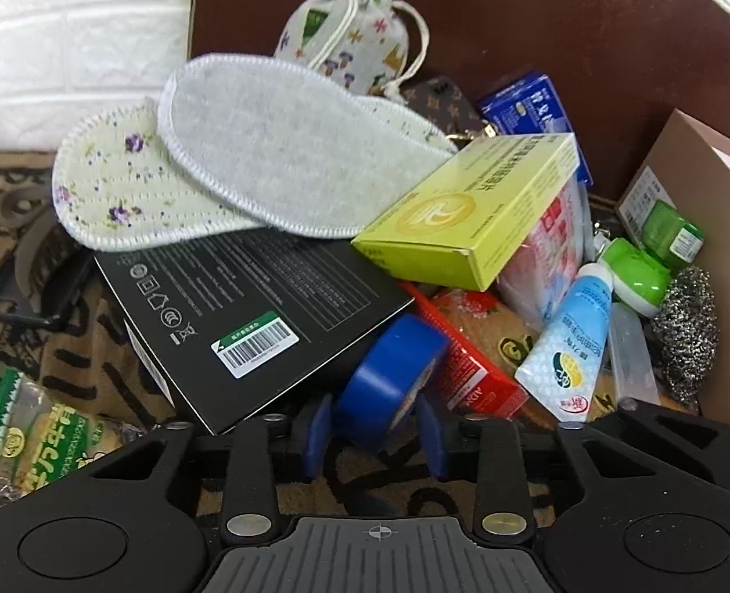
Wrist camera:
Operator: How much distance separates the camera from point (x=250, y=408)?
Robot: 138 mm
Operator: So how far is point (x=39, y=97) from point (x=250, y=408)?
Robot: 361 mm
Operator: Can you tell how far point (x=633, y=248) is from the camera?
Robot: 272 mm
